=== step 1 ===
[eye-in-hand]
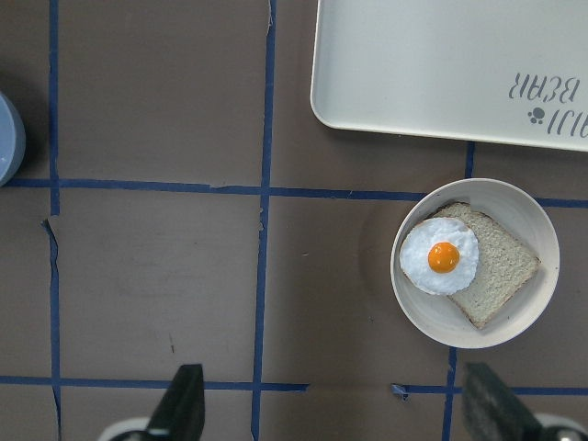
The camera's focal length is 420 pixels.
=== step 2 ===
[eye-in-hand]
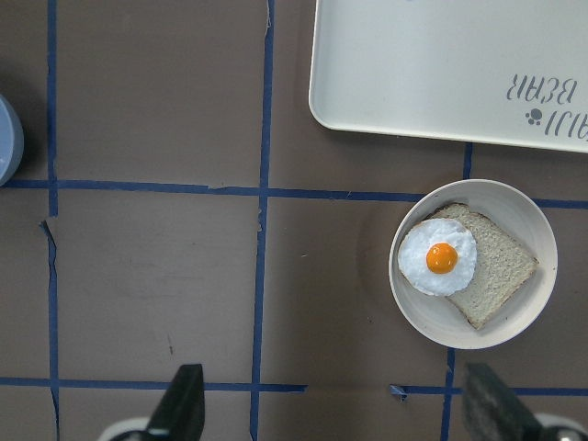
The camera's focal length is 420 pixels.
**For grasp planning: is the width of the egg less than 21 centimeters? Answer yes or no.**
Yes

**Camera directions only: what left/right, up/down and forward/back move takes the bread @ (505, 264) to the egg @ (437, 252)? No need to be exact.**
Left by 9 centimeters / up by 2 centimeters / back by 2 centimeters

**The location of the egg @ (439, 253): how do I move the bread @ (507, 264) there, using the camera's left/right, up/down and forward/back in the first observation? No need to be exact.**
Left by 9 centimeters / up by 1 centimeter / back by 2 centimeters

